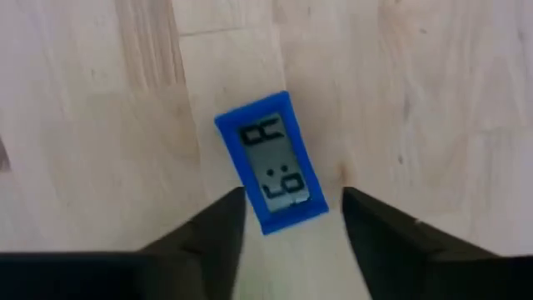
Q: Along the approach vector, what's the offset from the TCP to the small blue rectangle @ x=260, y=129?
A: 1.8 centimeters.
Q: How much do the fingers need to go left or right to get in line with the small blue rectangle?
A: Left 1.4 centimeters.
